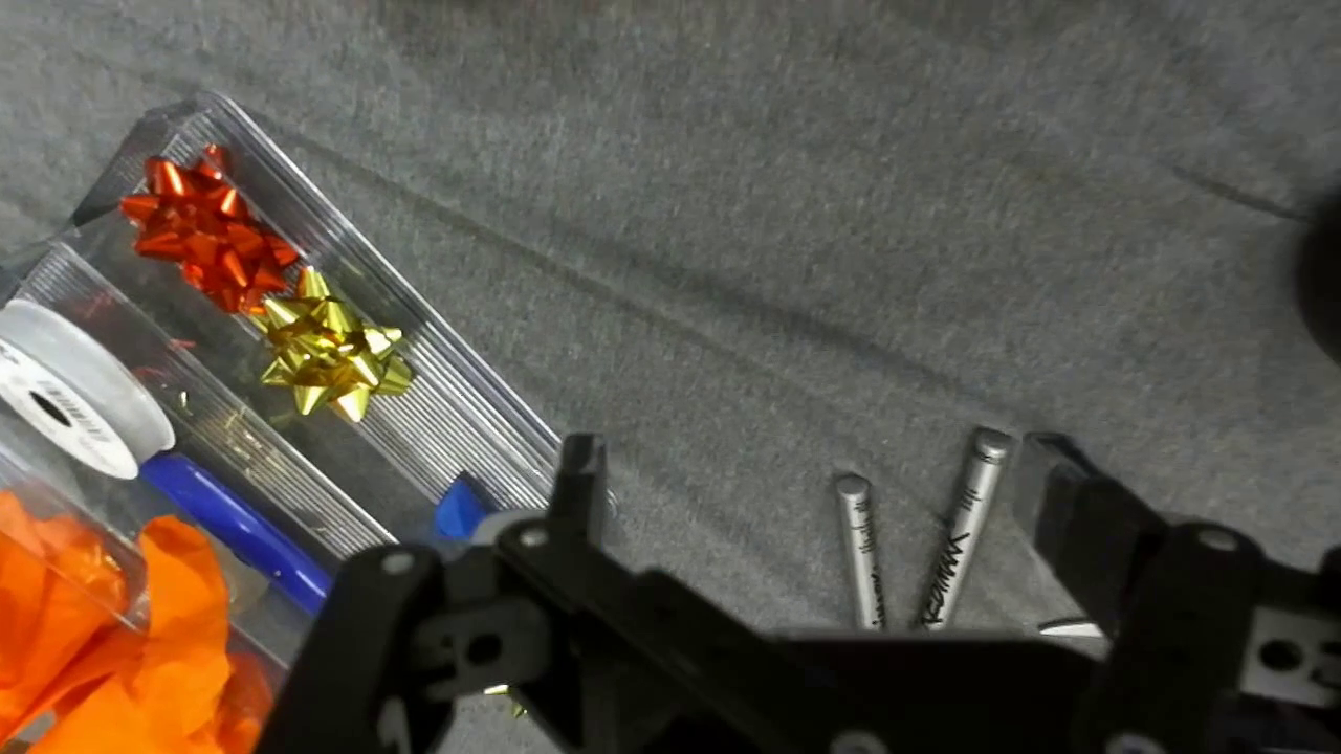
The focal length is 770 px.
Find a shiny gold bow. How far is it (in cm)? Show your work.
Position in the image: (333, 346)
Edge pixels: (260, 308), (383, 395)
Apparent size = sqrt((383 - 260)**2 + (395 - 308)**2) = 151 px
Actual size ~ 6.5 cm
Depth = focal length * actual size / apparent size = 770 * 6.5 / 151 = 33.1 cm
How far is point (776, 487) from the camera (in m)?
0.36
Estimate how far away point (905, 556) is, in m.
0.36
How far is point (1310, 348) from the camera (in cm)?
28.6
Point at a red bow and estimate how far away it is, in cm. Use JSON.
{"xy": [210, 231], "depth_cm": 31.6}
